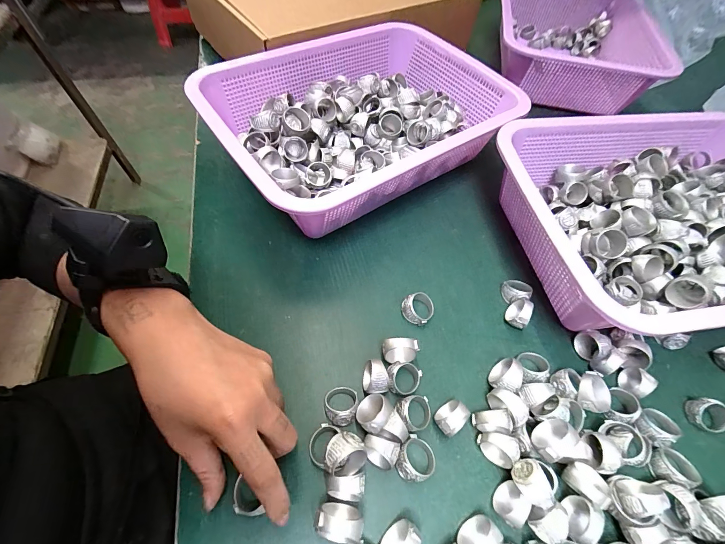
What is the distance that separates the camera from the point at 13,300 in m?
0.764

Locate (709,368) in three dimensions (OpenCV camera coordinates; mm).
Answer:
(301, 84, 280)

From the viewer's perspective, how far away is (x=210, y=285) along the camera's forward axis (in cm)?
28.7

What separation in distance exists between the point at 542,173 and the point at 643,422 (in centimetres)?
24.9

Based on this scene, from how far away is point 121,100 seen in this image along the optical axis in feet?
4.934

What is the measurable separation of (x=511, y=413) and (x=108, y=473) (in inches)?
12.90

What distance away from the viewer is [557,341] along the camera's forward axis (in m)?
0.282

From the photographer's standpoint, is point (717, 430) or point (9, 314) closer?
point (717, 430)

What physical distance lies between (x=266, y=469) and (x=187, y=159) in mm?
1438

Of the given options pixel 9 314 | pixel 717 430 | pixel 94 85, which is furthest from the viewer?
pixel 94 85

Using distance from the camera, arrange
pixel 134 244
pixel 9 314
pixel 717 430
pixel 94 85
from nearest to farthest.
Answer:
pixel 134 244 < pixel 717 430 < pixel 9 314 < pixel 94 85

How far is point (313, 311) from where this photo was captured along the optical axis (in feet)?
0.932

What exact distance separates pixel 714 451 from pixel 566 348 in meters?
0.117

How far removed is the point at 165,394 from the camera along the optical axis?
6.96 inches

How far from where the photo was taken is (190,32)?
61.89 inches

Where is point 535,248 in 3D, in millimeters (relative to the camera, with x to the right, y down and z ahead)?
(161, -22, 300)

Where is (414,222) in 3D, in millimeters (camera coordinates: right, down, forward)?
(57, -53, 347)

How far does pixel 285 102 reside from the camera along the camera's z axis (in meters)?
0.345

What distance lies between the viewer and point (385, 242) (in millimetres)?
329

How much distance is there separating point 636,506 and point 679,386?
132 millimetres

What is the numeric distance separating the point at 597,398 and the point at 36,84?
6.864 ft

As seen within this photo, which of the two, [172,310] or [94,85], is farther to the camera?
[94,85]

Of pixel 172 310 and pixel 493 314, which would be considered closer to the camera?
pixel 172 310
